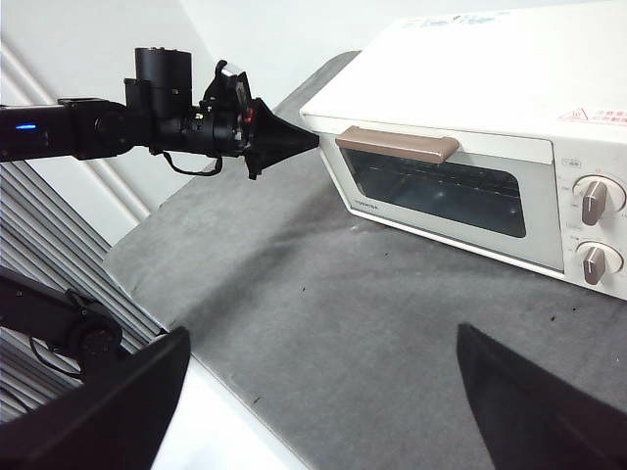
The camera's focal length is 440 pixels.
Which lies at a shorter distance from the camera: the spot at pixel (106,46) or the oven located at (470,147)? The oven located at (470,147) is nearer.
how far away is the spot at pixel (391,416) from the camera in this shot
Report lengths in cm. Depth: 43.9 cm.
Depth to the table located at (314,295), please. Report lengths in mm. The depth is 590 mm.
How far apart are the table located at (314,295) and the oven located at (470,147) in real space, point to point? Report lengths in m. I get 0.292 m.
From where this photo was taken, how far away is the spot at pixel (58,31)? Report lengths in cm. The depth is 130.0 cm.
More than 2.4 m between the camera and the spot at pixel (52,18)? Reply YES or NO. NO.
